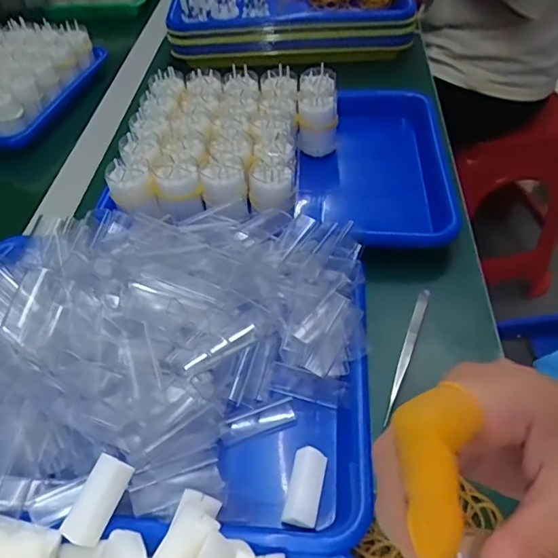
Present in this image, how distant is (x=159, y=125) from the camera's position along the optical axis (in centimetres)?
52.3

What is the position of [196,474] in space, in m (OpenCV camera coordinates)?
(-0.051, 0.120, 0.317)

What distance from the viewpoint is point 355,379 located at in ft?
1.20

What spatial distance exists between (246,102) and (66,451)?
1.270ft

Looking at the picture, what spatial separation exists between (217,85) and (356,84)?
0.36 m

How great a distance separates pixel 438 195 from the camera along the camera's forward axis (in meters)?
0.51

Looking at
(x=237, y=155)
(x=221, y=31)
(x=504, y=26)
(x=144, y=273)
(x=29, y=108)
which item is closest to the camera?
(x=144, y=273)

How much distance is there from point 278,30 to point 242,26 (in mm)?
60

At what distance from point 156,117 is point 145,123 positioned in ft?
0.05

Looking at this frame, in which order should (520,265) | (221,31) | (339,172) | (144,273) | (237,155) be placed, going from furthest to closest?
(520,265), (221,31), (339,172), (237,155), (144,273)

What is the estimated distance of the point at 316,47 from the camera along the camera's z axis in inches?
30.71

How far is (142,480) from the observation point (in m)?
0.31

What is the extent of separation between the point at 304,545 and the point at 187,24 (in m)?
0.71

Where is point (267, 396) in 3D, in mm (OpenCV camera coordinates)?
(-8, 84, 368)

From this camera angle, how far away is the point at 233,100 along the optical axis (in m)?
0.55

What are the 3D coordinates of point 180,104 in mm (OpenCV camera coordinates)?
(-105, -187, 554)

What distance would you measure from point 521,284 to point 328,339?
1.24m

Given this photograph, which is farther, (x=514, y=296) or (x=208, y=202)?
(x=514, y=296)

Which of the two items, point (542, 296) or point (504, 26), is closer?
point (504, 26)

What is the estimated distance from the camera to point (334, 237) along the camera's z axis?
1.408 feet

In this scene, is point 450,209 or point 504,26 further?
point 504,26

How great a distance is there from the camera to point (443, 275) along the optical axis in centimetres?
45.2

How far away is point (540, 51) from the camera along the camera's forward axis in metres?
1.03
